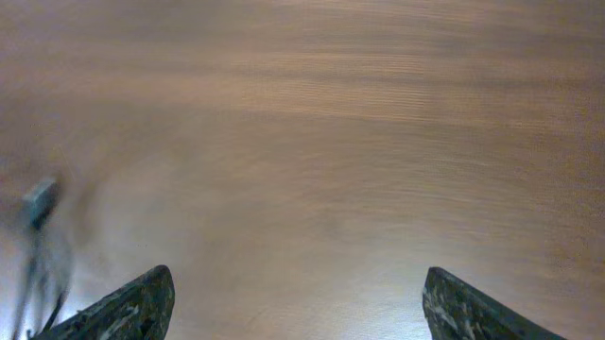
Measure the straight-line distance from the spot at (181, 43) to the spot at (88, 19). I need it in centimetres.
11.6 centimetres
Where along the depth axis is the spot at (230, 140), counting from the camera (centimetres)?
32.6 centimetres
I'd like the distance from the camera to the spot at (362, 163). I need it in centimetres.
31.4 centimetres
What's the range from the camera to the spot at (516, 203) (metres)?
0.300 metres
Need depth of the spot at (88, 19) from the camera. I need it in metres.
0.345 metres
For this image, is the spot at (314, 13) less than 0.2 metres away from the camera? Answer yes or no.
no
